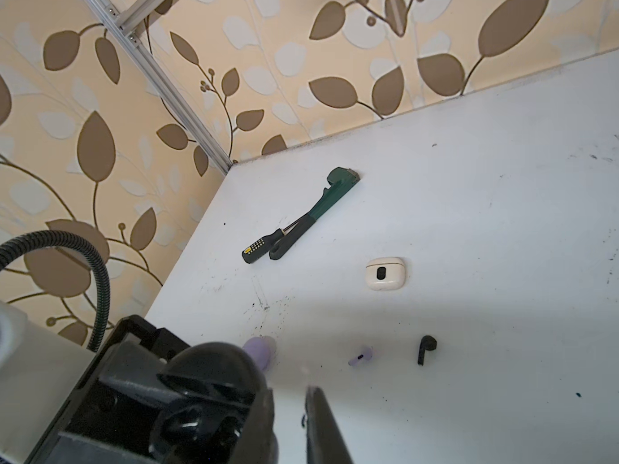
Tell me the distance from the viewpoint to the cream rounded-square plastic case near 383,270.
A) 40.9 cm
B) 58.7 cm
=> A) 40.9 cm
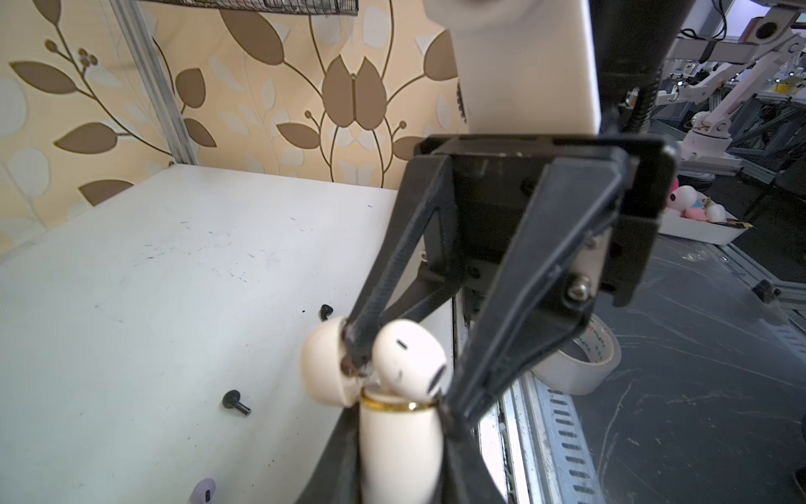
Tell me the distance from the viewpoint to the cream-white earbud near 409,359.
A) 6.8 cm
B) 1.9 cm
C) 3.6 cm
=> A) 6.8 cm
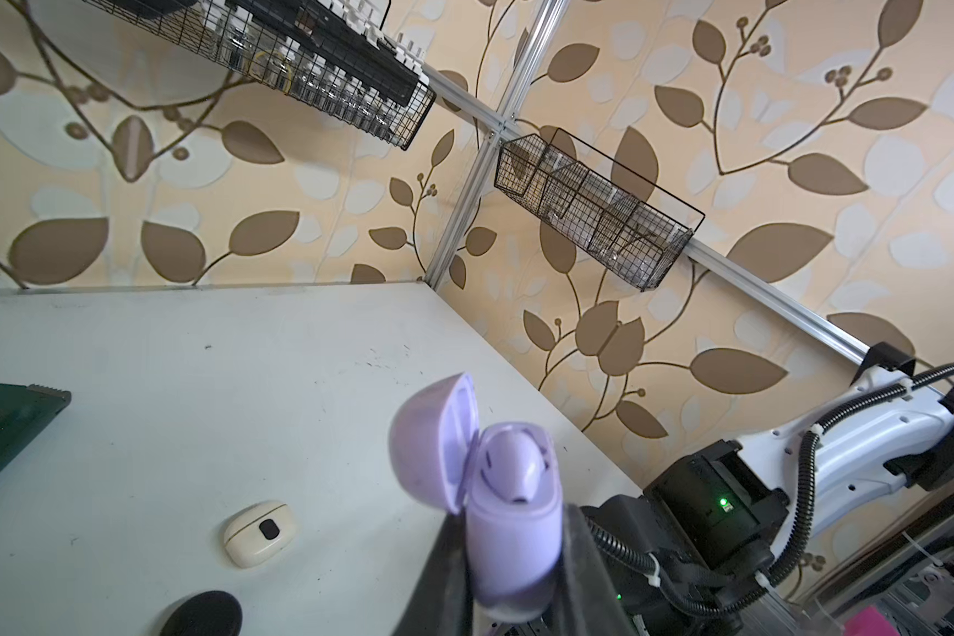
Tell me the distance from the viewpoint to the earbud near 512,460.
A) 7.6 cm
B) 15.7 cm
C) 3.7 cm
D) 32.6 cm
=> A) 7.6 cm
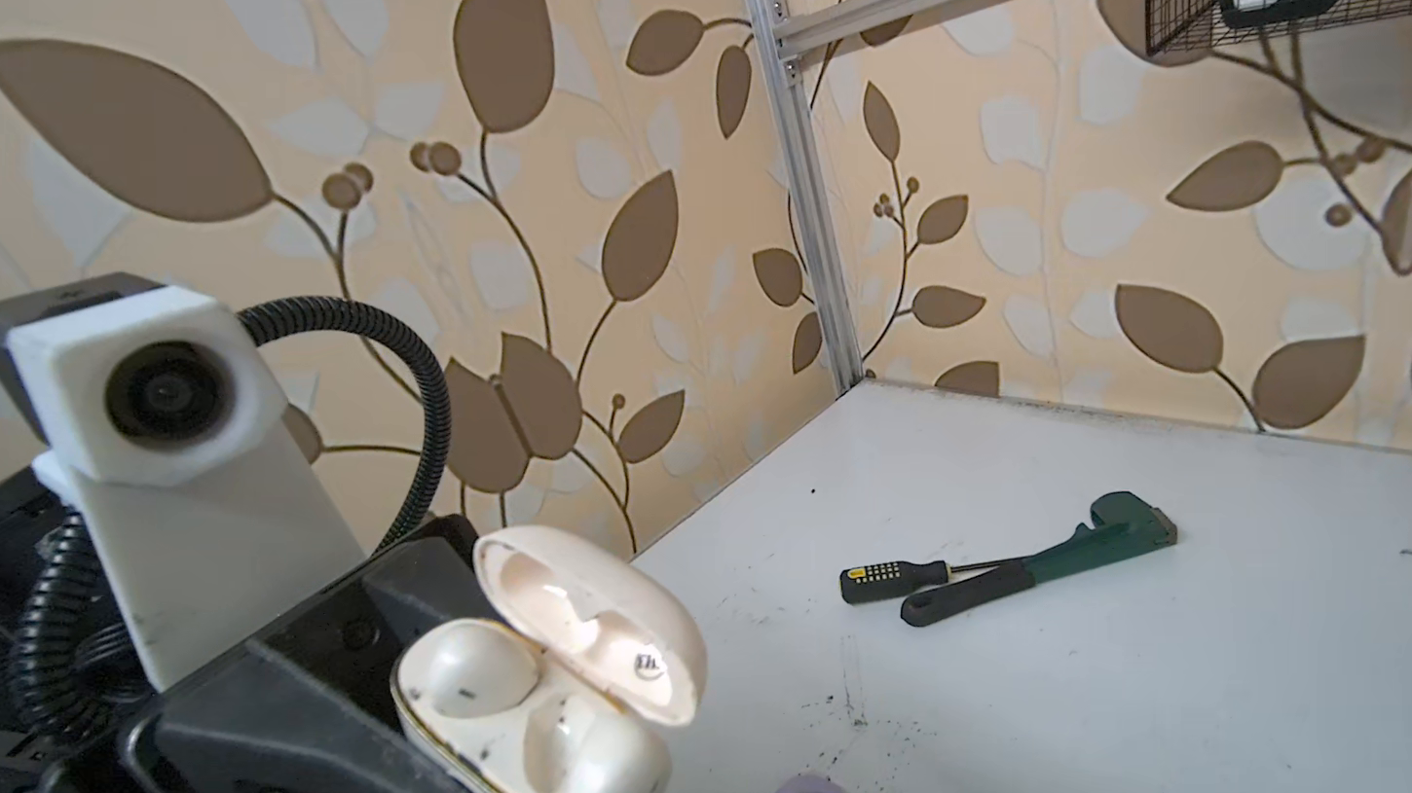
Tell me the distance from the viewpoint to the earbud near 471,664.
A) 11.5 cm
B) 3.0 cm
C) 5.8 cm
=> A) 11.5 cm
